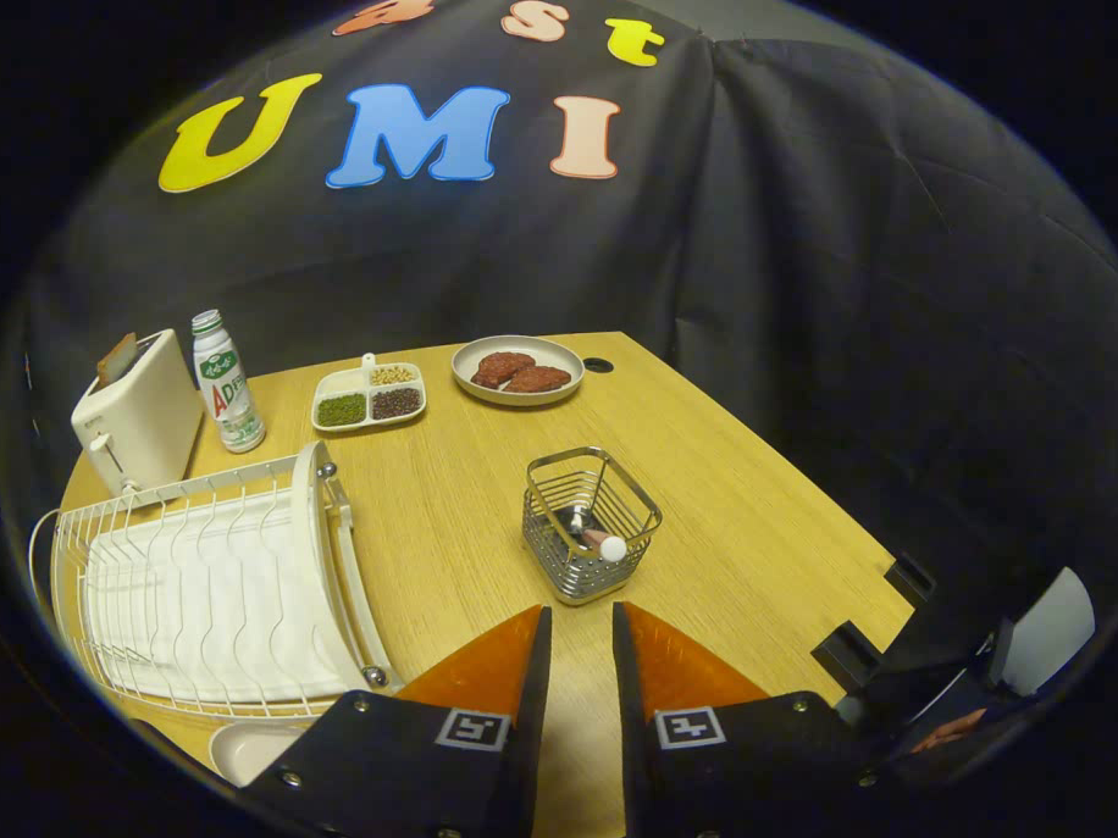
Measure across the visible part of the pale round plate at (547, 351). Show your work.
Real size ≈ 19.7 cm
Opposite edges: (453, 370), (585, 370)
Size in pixels = 585 - 453 = 132 px
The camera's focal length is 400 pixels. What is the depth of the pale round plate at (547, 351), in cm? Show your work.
Distance = focal length * real size / size in pixels = 400 * 19.7 / 132 = 59.7 cm
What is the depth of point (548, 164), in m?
0.625
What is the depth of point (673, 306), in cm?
99.0
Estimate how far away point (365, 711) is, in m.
0.060
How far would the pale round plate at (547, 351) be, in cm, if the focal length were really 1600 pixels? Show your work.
Distance = focal length * real size / size in pixels = 1600 * 19.7 / 132 = 238.8 cm
